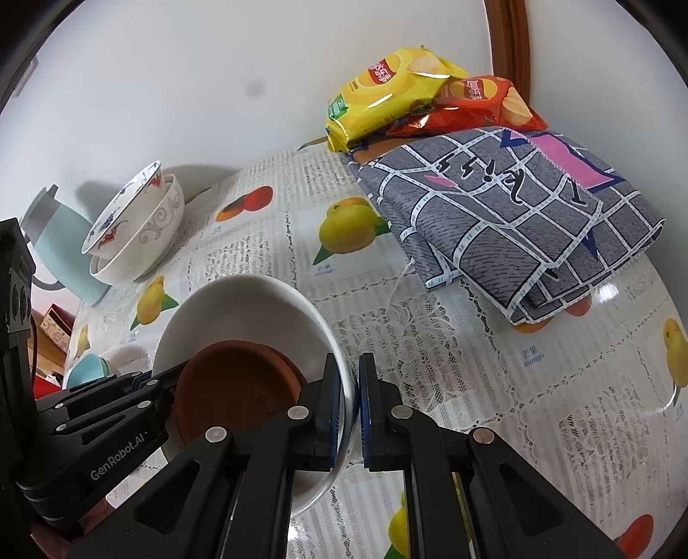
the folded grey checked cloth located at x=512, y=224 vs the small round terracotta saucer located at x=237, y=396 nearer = the small round terracotta saucer
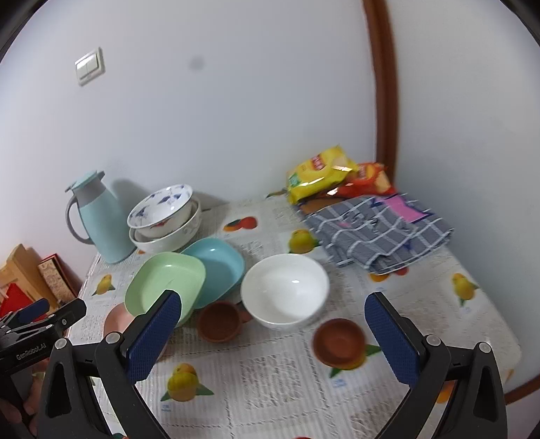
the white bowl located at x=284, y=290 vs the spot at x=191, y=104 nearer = the white bowl located at x=284, y=290
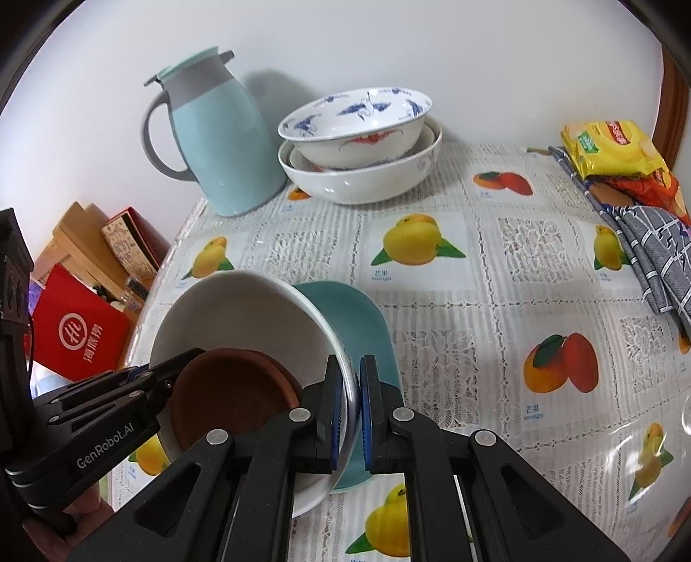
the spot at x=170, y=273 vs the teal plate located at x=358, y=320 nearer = the teal plate located at x=358, y=320
